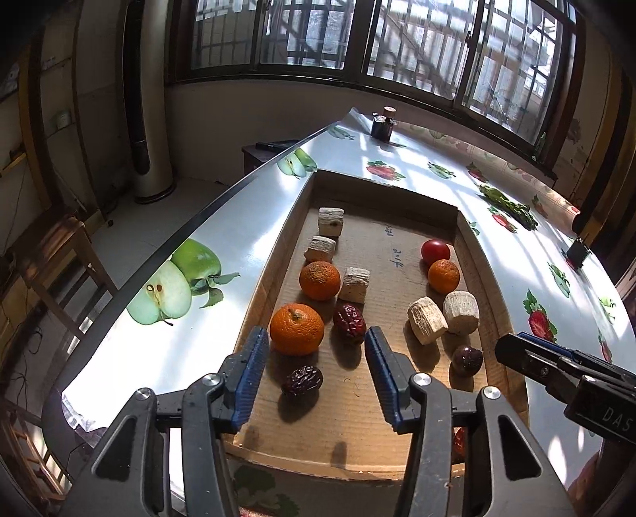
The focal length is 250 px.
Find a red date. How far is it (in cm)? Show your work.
Pixel: (348, 316)
Endpoints: (340, 332), (361, 313)
Apparent size = √((361 − 340)² + (332 − 313)²) = 28 px
Actual size ≈ 2.0 cm
Depth = focal length × actual size ÷ apparent size = 250 × 2.0 ÷ 28 = 17.9 cm
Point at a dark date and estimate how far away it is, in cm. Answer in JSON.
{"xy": [305, 379], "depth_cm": 13.6}
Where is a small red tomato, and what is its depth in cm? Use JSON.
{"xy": [436, 250], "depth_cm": 22.8}
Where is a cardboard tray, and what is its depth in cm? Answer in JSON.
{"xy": [336, 433], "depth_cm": 12.7}
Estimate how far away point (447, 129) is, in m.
1.001
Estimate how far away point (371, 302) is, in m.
0.200
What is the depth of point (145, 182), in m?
1.368
